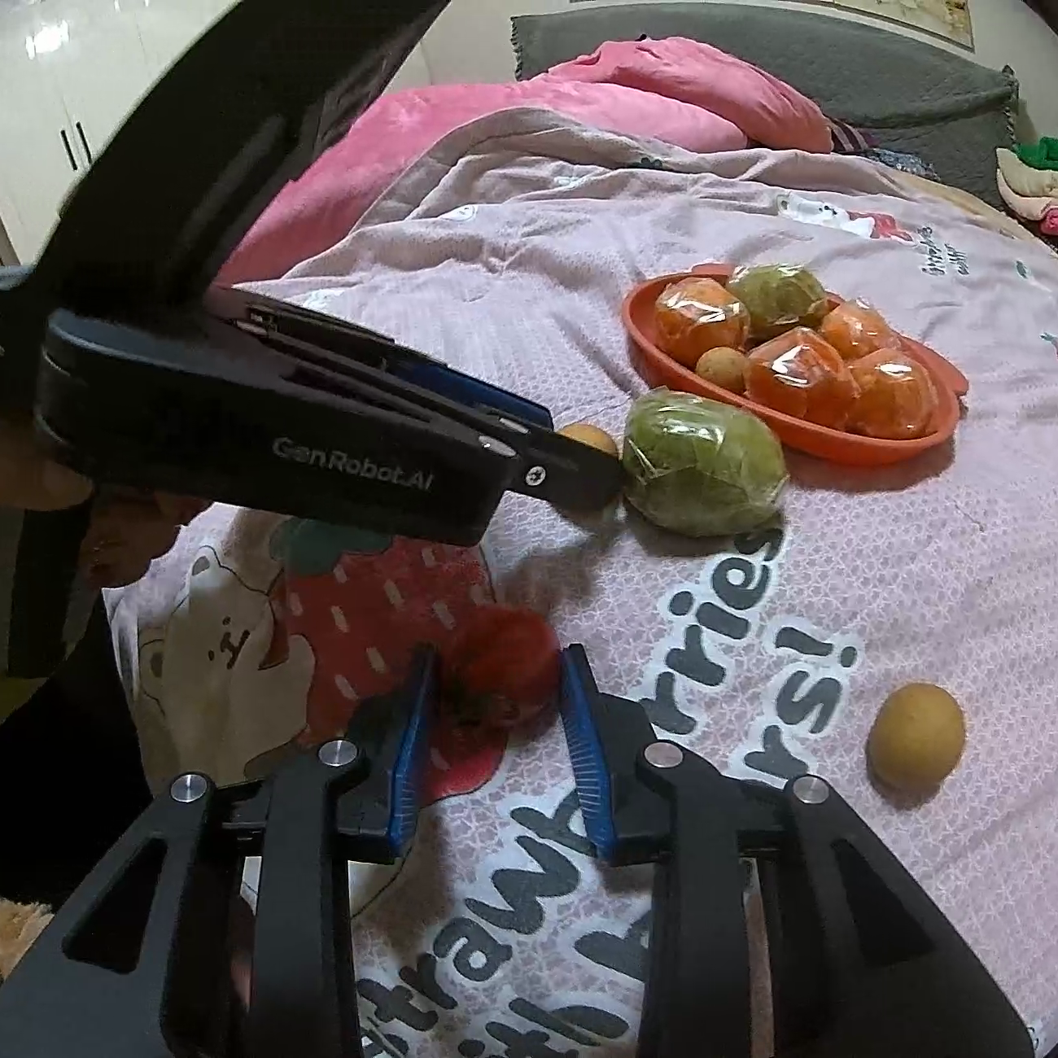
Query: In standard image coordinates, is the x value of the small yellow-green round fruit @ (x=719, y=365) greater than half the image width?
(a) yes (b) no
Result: (a)
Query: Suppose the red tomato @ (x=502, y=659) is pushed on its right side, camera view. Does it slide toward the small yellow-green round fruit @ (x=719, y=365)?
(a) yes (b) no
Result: (b)
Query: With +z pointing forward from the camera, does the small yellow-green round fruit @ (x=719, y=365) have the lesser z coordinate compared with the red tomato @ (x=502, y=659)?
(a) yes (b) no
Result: (b)
